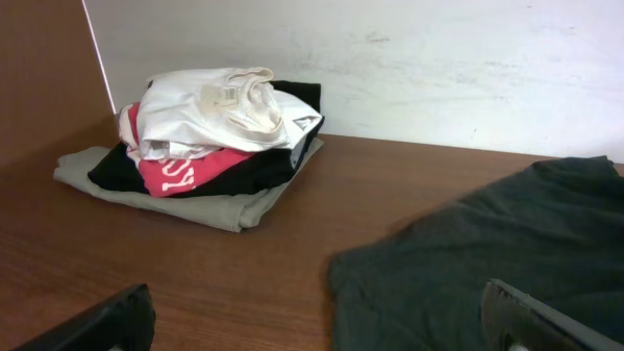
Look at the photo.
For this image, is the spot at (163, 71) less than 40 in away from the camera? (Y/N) Y
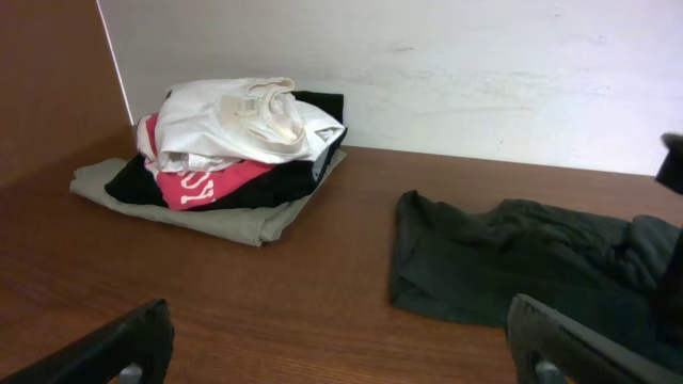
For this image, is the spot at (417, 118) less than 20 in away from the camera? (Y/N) N
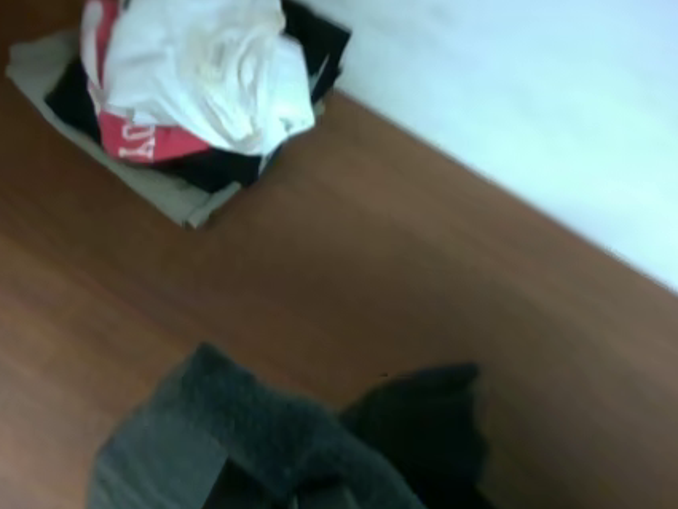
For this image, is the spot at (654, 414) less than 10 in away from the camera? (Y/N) N
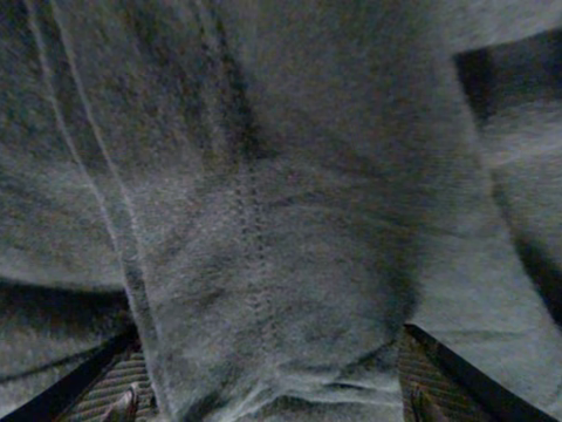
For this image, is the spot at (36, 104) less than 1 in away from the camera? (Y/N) N
